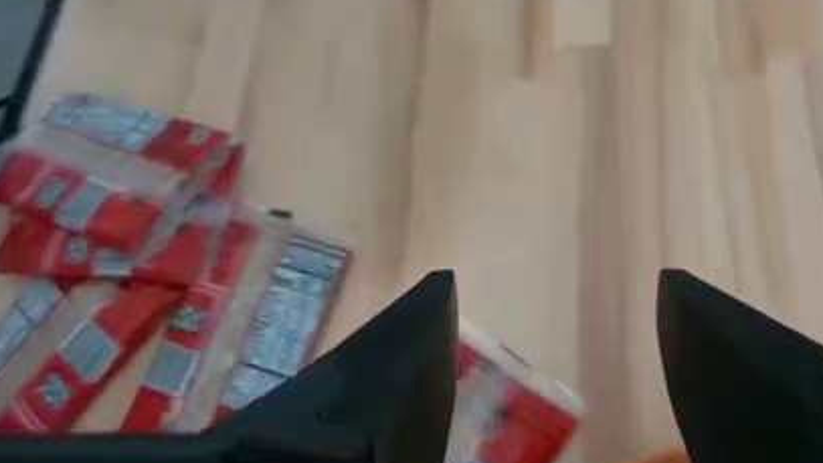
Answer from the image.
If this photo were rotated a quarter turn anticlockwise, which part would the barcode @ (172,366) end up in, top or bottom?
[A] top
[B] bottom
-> B
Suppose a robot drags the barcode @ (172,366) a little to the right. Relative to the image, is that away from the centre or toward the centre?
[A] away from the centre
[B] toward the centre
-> B
